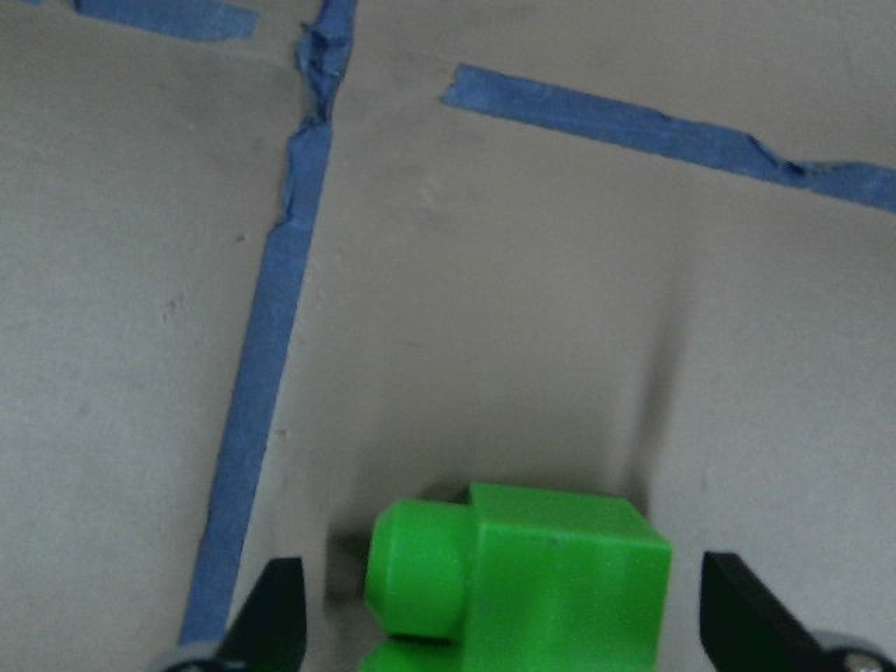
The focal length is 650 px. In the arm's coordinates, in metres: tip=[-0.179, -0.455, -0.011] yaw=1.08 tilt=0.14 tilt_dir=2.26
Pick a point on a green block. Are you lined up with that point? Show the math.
Green block: at (521, 580)
Where the gripper would land: (498, 570)
Offset right in the image ≈ 0.000 m
Offset up in the image ≈ 0.010 m
Image right, in the arm's axes = (cos(yaw), sin(yaw)) = (cos(1.08), sin(1.08)) = (0.471, 0.882)
Image up, in the arm's axes = (-sin(yaw), cos(yaw)) = (-0.882, 0.471)
Move = offset right × image right + offset up × image up = 0.000 × (0.471, 0.882) + 0.010 × (-0.882, 0.471) = (-0.009, 0.005) m
Target = tip + move = (-0.179, -0.455) + (-0.009, 0.005) = (-0.188, -0.450) m
Length of the move = √((-0.009)² + 0.005²) = 0.010 m
Lined up (within 0.02 m)? 0.010 < 0.02, so yes
